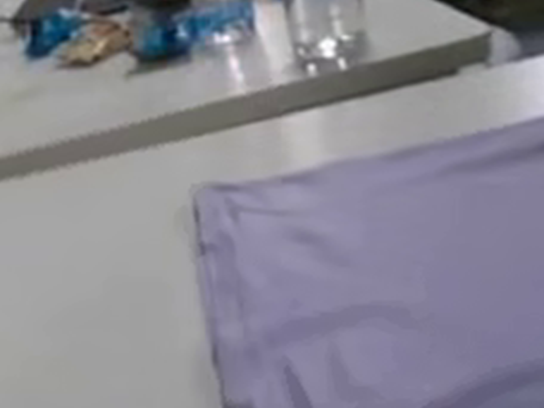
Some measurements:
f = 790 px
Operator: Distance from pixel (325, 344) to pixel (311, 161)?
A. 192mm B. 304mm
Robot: A.
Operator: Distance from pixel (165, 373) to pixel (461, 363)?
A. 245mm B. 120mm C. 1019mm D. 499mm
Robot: B.
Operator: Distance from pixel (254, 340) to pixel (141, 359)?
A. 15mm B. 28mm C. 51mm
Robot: C.
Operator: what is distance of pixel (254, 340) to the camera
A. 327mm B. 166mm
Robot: A.
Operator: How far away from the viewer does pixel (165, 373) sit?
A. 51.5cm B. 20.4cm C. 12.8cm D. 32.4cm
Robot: D.
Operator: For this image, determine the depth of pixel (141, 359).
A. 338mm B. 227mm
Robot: A.
